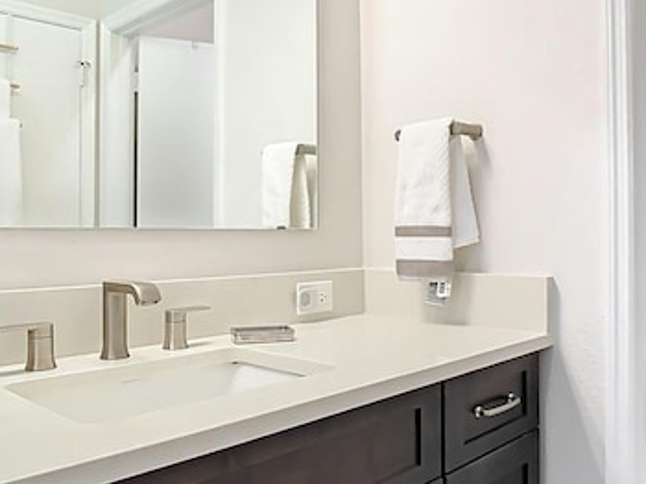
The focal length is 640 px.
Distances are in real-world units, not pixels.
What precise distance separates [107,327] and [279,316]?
0.49m

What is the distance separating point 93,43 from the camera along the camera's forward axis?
51.3 inches

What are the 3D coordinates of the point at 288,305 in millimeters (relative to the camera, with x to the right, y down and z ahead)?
(-83, 162, 1627)

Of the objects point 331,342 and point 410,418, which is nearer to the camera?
point 410,418

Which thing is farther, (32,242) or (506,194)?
(506,194)

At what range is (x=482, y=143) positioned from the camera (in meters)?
1.60

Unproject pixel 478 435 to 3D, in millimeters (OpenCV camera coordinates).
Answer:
(313, 385, 1253)

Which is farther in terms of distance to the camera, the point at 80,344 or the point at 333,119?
the point at 333,119

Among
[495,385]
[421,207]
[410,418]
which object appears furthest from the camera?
[421,207]

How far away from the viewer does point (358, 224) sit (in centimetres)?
187

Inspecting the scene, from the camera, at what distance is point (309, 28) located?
5.69ft

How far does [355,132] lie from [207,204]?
0.57 m

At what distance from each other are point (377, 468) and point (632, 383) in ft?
2.22

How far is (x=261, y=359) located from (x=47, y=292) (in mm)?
415

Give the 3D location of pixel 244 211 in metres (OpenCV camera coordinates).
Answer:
(-0.19, -0.07, 1.59)

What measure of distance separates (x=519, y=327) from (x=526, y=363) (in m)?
0.10

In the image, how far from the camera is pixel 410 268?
157 centimetres

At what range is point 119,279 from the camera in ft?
4.37

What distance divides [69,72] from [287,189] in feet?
1.97

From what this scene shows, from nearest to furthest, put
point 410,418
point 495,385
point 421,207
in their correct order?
point 410,418 → point 495,385 → point 421,207

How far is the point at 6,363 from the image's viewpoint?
1.14m

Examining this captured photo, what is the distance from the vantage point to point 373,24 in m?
1.85

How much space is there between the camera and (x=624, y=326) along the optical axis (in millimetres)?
1351
